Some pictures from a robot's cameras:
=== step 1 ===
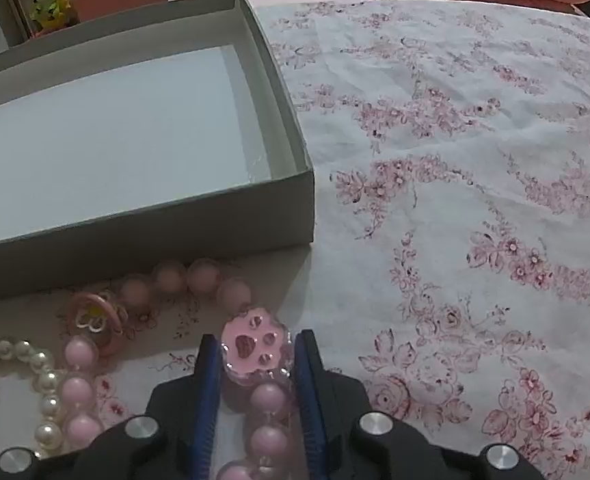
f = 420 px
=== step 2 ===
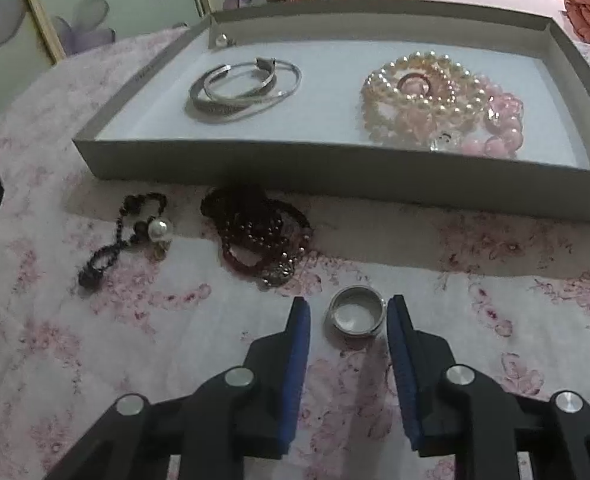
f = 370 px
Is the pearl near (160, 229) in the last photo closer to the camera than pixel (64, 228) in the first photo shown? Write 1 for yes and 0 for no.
0

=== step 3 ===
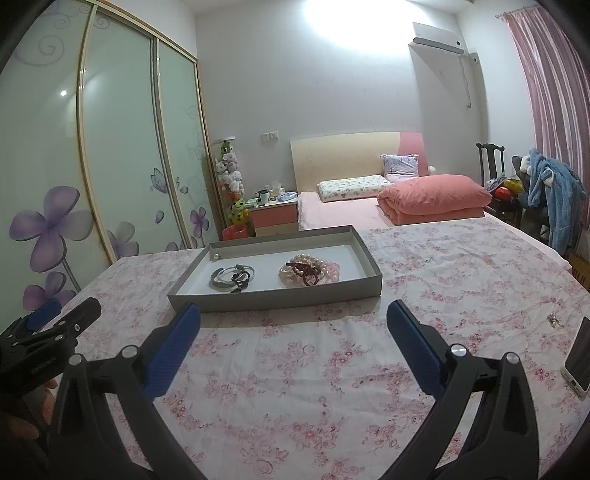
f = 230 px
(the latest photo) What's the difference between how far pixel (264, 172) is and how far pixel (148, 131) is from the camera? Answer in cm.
109.1 centimeters.

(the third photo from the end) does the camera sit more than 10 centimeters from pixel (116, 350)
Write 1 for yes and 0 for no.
1

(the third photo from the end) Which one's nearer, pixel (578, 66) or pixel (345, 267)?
Pixel (345, 267).

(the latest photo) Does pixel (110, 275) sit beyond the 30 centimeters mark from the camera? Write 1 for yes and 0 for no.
1

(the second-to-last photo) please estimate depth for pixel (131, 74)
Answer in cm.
34.0 centimeters.

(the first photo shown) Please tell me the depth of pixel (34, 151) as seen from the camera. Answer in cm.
20.4 centimeters.

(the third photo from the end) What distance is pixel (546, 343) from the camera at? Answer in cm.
12.6 centimeters.

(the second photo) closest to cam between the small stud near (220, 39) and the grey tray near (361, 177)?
The grey tray.

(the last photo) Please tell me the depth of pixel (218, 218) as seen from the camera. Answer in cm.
239.3 centimeters.

